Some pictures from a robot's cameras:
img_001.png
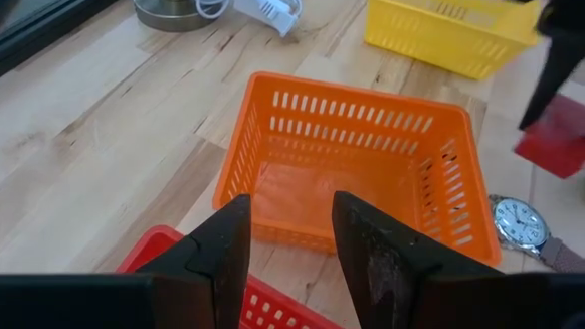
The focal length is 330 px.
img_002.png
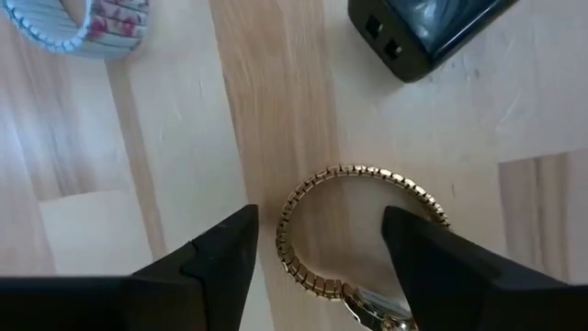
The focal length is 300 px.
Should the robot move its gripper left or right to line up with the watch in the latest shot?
Left
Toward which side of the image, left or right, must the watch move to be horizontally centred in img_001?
Left
